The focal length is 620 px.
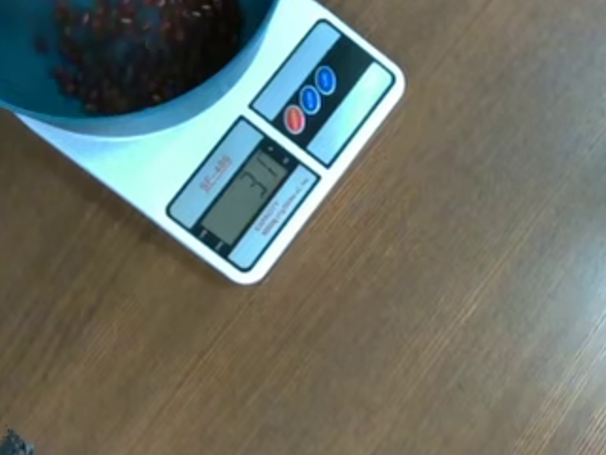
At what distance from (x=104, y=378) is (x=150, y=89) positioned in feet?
0.507

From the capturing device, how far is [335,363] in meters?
0.333

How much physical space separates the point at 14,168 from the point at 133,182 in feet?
0.255

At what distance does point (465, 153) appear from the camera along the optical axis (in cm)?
36.0

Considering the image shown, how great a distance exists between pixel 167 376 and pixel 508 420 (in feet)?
0.619

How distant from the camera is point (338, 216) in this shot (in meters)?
0.351

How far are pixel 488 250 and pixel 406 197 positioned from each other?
5.5 centimetres

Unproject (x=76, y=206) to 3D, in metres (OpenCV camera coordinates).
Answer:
(-0.127, -0.011, 0.350)

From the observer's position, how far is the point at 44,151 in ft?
1.172

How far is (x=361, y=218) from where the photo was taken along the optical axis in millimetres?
351

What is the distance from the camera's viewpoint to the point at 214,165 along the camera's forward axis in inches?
13.17

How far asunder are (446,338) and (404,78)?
155 millimetres

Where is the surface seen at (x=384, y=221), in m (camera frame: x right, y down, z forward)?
(0.047, -0.003, 0.350)

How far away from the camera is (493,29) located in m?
0.377

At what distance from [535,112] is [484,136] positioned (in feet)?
0.116

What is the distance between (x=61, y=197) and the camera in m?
0.352

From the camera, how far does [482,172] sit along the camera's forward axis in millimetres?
357

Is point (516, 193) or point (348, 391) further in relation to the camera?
point (516, 193)

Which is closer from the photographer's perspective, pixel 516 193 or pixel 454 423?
pixel 454 423

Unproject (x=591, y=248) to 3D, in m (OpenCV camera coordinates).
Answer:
(0.168, 0.012, 0.348)
